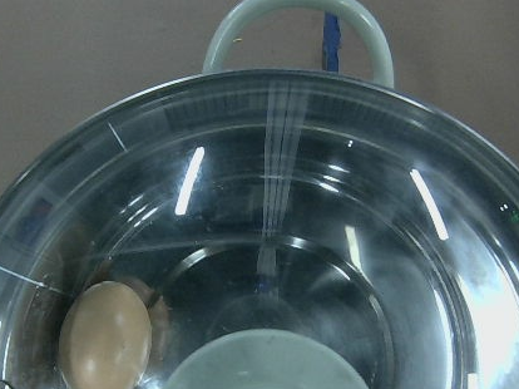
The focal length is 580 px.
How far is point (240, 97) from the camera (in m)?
0.206
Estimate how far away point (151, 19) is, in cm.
33.3
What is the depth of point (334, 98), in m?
0.205
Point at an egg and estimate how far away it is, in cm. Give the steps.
Position in the image: (104, 339)
Endpoints: (59, 344), (151, 344)
Apparent size = 151 - 59 = 92 px
True size ≈ 4.2 cm
Distance from the camera = focal length × true size / apparent size = 580 × 4.2 / 92 = 26.5 cm
